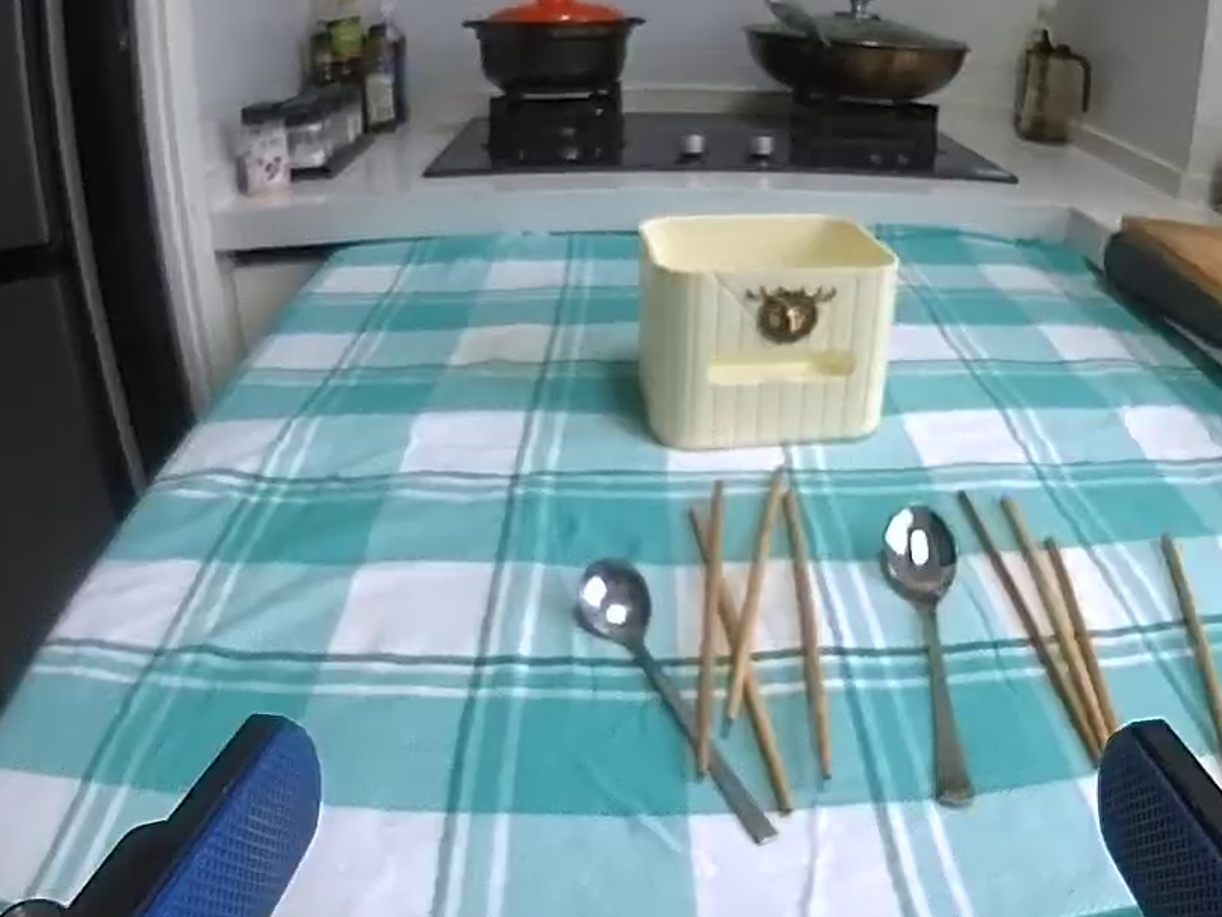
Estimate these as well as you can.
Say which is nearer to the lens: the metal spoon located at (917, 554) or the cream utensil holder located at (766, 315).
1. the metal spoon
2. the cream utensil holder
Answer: 1
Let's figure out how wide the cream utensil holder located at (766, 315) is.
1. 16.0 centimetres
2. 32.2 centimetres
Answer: 1
